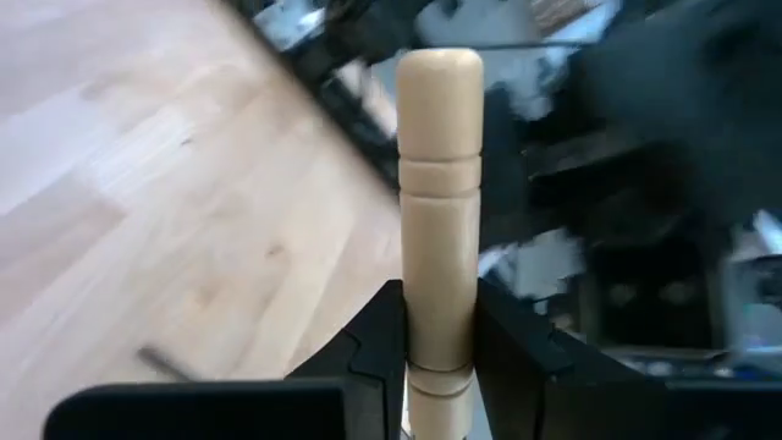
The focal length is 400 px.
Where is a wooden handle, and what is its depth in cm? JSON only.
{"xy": [438, 73], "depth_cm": 7.5}
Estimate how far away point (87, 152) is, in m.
0.299
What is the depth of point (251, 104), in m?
0.442
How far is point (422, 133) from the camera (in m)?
0.079
